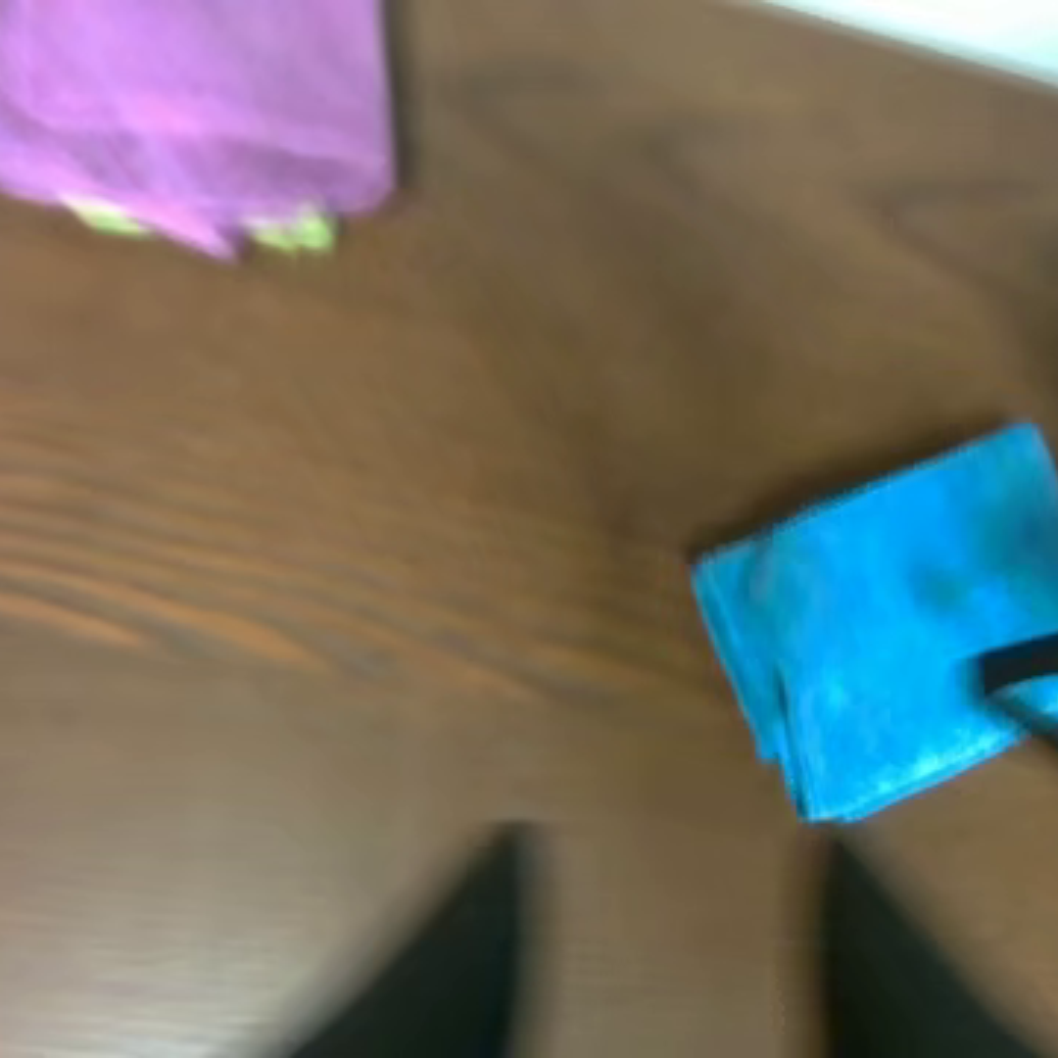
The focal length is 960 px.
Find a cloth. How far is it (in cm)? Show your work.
Position in the image: (927, 571)
Edges: (857, 493), (972, 766)
Apparent span = √((972 - 857)² + (766 - 493)²) = 296 px
Real span ≈ 11.0 cm
Depth = focal length × real span / apparent span = 960 × 11.0 / 296 = 35.7 cm
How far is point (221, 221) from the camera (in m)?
0.347
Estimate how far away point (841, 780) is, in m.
0.342
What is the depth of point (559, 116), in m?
0.423
